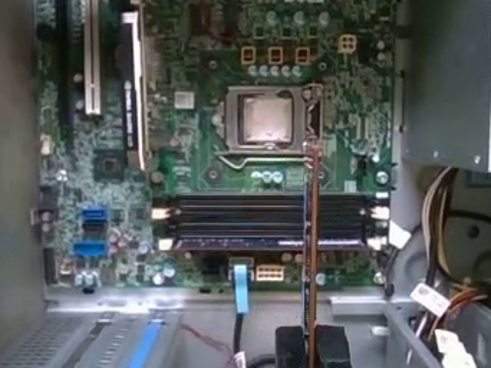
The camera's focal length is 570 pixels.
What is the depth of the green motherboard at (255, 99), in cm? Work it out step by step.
Actual span ~ 24.3 cm
Endpoints: (38, 101), (391, 99)
Apparent span = sqrt((391 - 38)**2 + (101 - 99)**2) = 353 px
Distance = focal length * actual span / apparent span = 570 * 24.3 / 353 = 39.2 cm
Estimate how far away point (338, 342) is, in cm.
15.6
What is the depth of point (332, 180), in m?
0.400
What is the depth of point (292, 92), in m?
0.387
